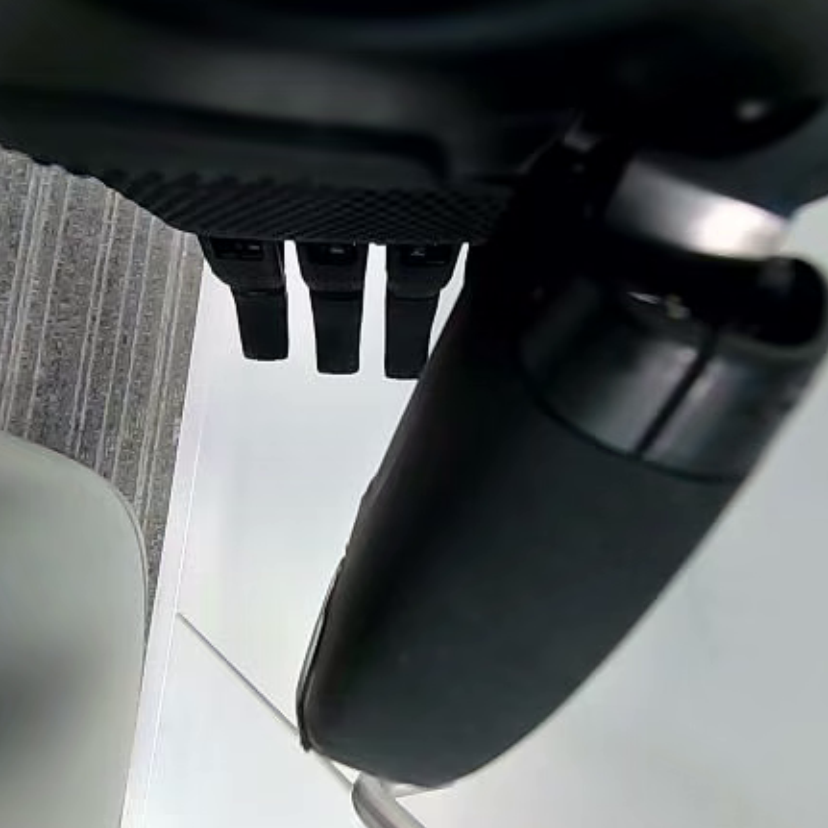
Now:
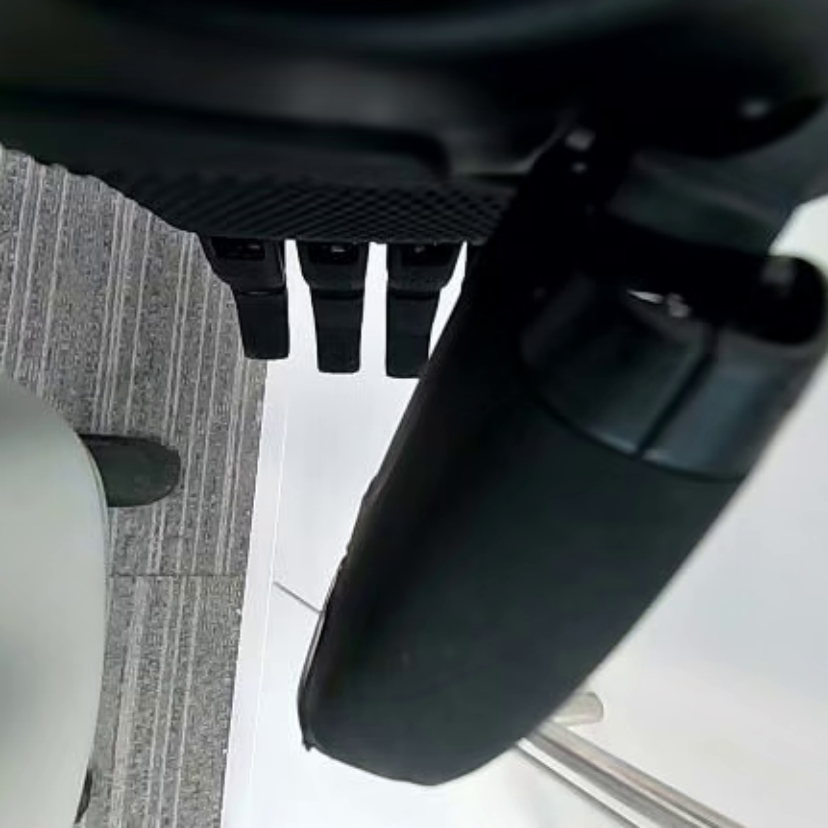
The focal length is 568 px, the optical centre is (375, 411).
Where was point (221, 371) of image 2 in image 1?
[136, 385]
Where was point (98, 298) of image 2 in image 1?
[0, 303]
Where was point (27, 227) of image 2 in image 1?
out of view
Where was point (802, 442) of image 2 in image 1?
hidden
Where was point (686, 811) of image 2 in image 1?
out of view
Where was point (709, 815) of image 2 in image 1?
out of view
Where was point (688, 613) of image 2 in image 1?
hidden
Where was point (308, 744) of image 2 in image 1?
on the gripper
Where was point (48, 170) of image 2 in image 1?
out of view
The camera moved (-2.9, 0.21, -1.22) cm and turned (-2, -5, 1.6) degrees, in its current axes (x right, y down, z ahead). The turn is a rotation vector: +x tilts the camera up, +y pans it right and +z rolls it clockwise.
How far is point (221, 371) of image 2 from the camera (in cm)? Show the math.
Same point in image 1: (136, 385)
Lens distortion: small
With the camera's turn undone = (136, 385) rotated by (2, 5, -1.6) degrees = (191, 372)
Disparity in x = 191 - 221 = -30 px
Pixels from centre = 191 - 375 = -184 px
Depth = (focal length * move right - pixels from centre * move ahead) / disparity = (568 * (-2.9) - (-184) * (-1.22)) / (-30) = (-1647.2 - 224.48) / (-30) = -1871.68 / (-30) = 62.4 cm
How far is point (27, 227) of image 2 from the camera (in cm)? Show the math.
Same point in image 1: out of view, so can't triangulate
Estimated depth: about 55.6 cm
